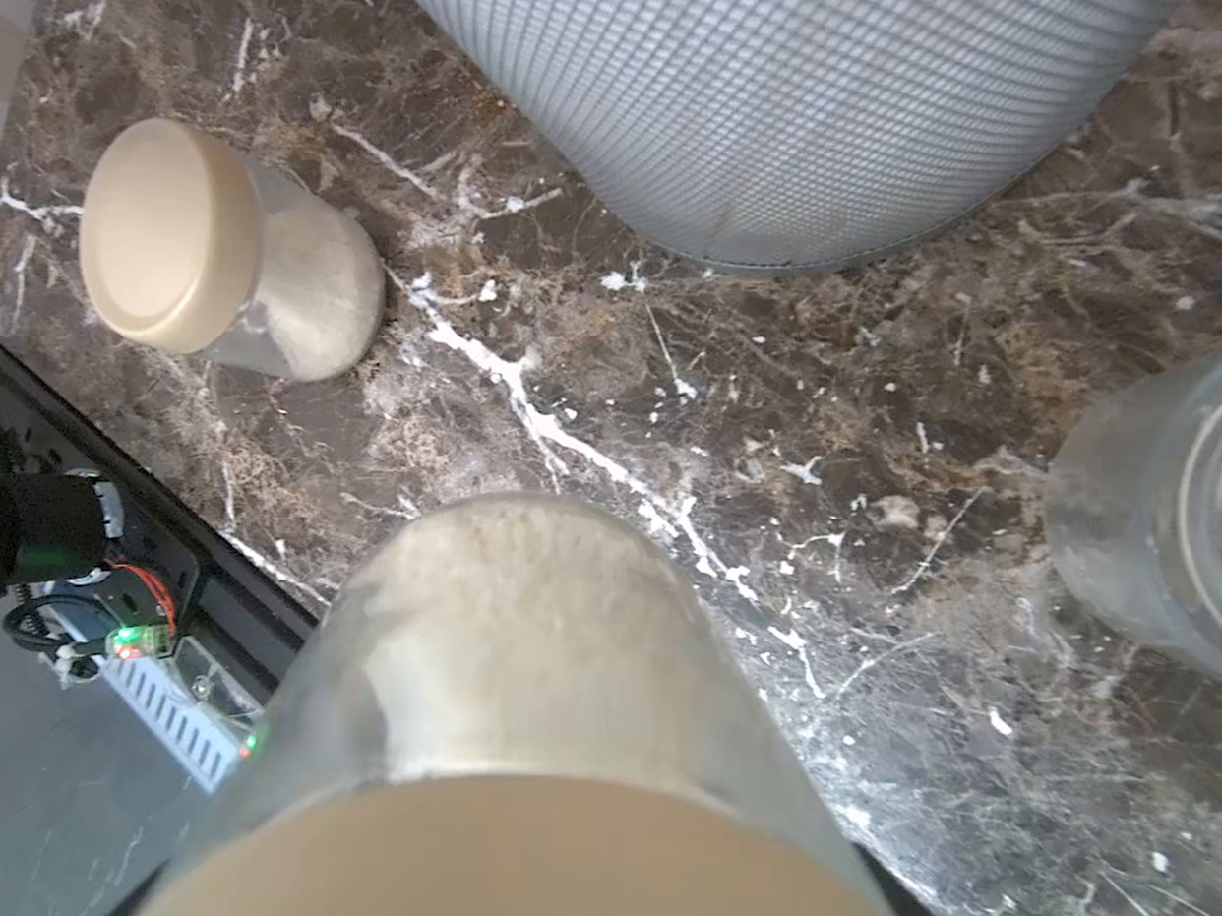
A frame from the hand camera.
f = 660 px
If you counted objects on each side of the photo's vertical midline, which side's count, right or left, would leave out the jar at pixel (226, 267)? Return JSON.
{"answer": "right"}

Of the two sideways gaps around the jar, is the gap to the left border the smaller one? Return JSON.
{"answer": "yes"}

